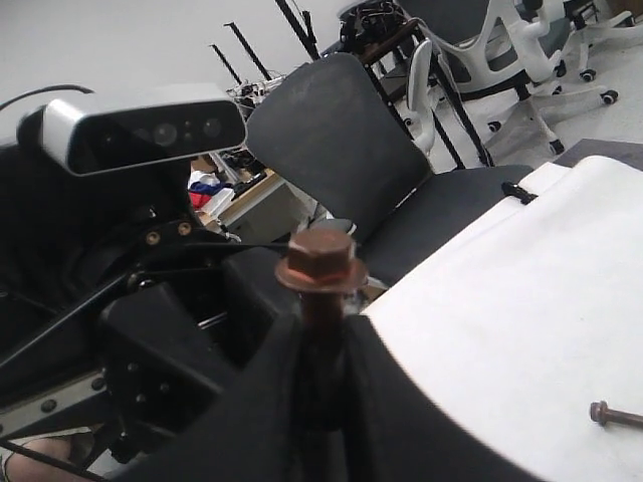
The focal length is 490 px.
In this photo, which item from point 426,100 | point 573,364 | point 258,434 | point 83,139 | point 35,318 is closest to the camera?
point 258,434

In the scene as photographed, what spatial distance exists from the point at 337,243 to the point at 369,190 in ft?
5.038

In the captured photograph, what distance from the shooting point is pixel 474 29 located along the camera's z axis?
222.4 centimetres

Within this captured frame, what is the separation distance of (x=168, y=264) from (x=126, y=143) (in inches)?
1.89

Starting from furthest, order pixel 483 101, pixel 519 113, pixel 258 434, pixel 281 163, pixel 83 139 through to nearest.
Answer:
pixel 483 101, pixel 519 113, pixel 281 163, pixel 83 139, pixel 258 434

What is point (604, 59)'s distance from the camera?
2.765m

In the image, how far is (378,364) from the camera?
93mm

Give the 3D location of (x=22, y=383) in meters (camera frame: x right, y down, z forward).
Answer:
(-0.096, 0.053, 0.159)

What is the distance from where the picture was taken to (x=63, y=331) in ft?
0.538

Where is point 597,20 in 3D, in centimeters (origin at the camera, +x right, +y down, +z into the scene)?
(173.4, -125.8, 313.8)

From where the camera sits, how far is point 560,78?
9.159 feet

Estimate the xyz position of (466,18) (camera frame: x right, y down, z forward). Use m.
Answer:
(0.639, -0.894, 2.208)

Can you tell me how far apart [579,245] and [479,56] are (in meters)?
1.830

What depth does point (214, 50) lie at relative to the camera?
389.1 centimetres

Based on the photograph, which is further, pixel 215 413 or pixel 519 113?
pixel 519 113

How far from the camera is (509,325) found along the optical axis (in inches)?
21.77

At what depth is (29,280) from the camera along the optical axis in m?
0.219

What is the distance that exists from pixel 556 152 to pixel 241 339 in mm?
2381

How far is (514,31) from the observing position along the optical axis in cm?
213.5

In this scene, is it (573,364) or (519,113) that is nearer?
(573,364)

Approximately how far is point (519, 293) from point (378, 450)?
564 mm

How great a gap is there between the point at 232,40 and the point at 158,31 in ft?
1.827

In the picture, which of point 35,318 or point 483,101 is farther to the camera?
point 483,101
